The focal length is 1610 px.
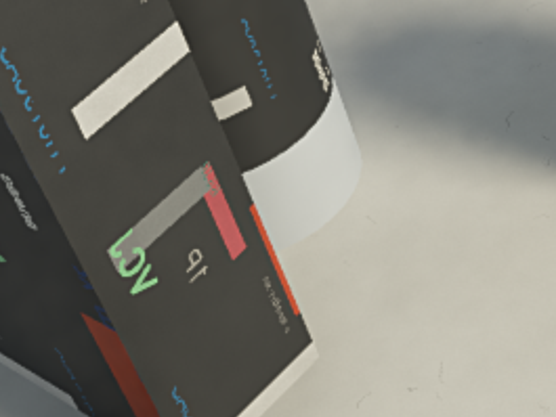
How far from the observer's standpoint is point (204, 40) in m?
0.55

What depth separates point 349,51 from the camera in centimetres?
69.9

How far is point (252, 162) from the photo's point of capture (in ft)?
1.93

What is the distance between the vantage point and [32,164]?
451 millimetres

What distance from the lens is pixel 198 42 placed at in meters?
0.55

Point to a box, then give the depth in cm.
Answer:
(24, 122), 44.5 cm

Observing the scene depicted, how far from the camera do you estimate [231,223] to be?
1.688ft

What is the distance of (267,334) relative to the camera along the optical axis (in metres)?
0.54

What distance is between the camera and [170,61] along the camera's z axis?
477 mm

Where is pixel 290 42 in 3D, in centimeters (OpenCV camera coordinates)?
(0.5, -5.9, 57.8)
